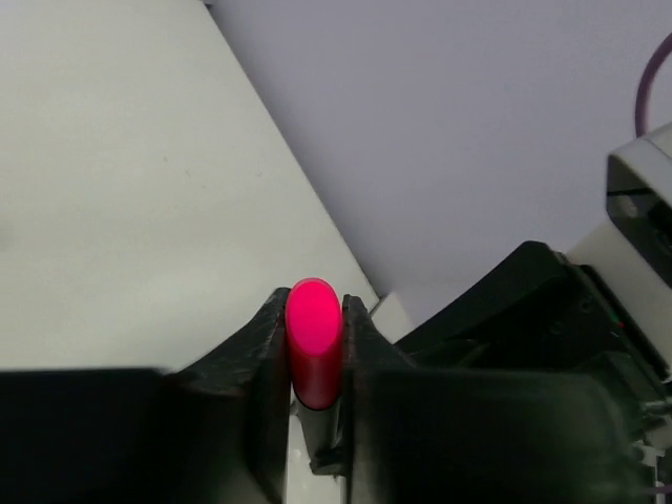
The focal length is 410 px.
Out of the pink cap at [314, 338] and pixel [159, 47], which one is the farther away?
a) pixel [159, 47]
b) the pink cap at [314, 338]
a)
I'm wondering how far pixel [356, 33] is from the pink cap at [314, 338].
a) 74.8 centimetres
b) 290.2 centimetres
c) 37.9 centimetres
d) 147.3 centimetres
a)
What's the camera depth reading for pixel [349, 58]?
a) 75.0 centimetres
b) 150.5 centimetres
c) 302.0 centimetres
a)
